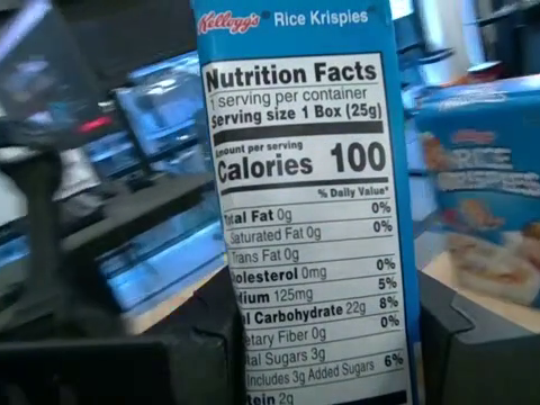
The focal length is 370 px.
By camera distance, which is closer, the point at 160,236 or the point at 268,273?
the point at 268,273

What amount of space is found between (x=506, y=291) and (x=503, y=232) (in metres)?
0.042

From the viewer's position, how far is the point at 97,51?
2997 millimetres

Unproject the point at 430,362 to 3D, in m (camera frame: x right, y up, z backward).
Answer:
(0.035, -0.035, -0.077)

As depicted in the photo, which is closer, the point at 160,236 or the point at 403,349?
the point at 403,349

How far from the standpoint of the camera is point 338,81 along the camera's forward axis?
69mm

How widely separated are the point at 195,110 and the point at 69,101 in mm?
2547

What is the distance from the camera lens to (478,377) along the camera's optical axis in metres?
0.065

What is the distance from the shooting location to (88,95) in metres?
0.909

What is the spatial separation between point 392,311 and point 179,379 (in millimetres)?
41

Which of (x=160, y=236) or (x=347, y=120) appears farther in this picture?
(x=160, y=236)

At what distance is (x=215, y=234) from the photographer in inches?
137.02

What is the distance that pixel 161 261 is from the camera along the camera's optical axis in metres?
3.341

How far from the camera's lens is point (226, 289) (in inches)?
3.18

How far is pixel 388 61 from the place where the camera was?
70 millimetres

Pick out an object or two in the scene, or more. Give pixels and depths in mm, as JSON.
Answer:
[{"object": "held box", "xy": [306, 203], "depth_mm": 69}, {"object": "standing box", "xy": [514, 191], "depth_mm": 178}]

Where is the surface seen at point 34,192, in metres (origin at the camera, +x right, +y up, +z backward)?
(-0.372, 0.015, -0.591)

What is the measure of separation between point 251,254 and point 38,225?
617 mm
